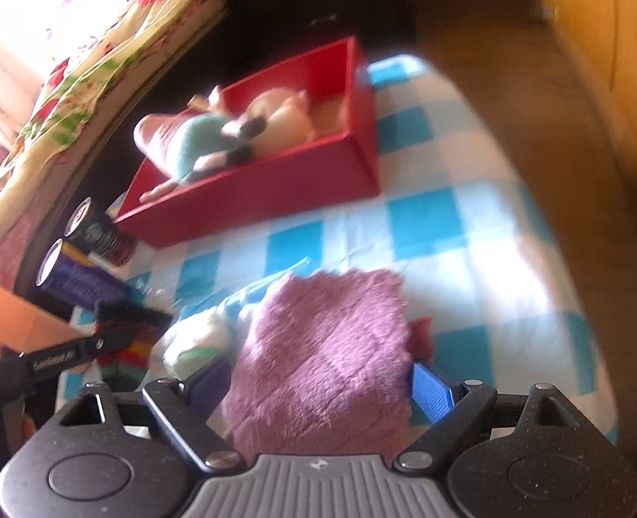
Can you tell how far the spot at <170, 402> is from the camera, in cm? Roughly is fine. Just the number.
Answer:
8
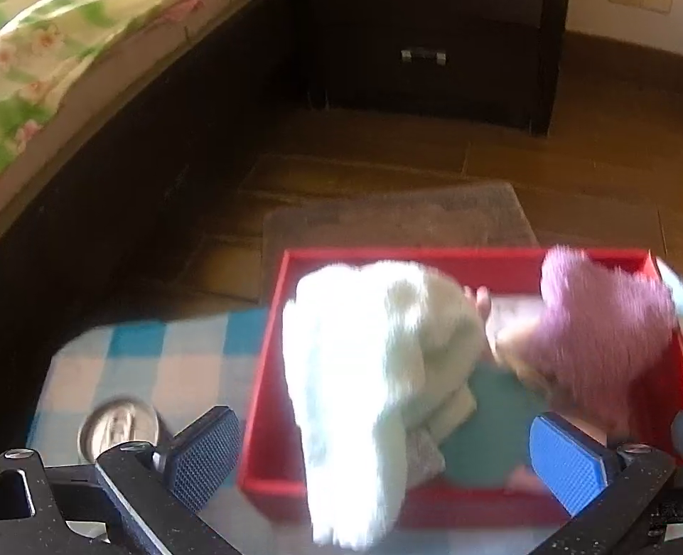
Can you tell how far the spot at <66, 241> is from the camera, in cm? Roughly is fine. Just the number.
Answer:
57
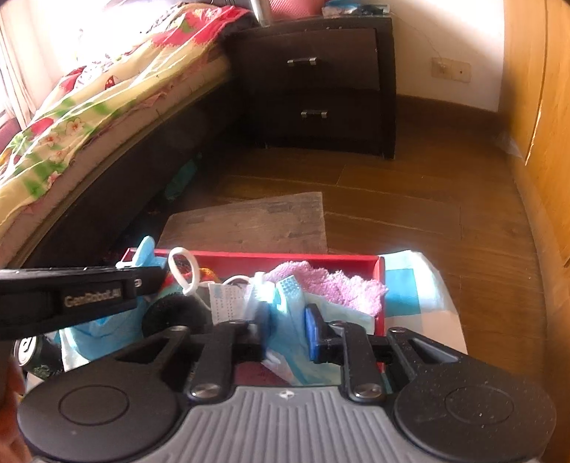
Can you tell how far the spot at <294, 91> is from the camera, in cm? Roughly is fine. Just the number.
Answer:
82
